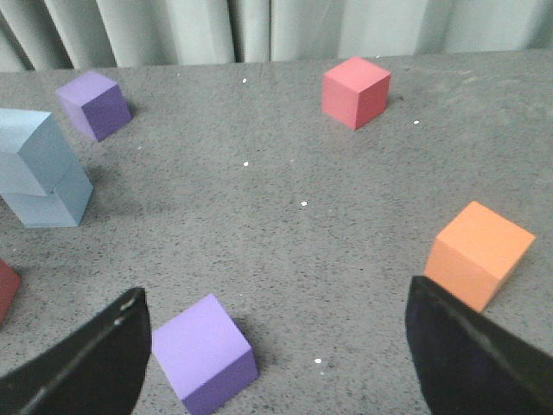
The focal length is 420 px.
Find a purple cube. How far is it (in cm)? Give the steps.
Position in the image: (205, 353)
Opposite edges: (177, 316), (232, 397)
Span in pixels = √((232 - 177)² + (397 - 316)²) = 98 px
Actual span ≈ 8.0 cm
Distance from the camera = focal length · actual span / span in pixels = 420 · 8.0 / 98 = 34.3 cm
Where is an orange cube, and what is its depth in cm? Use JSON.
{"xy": [478, 252], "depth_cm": 35.9}
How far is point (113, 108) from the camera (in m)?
0.576
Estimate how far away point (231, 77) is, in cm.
66.6
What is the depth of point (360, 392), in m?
0.350
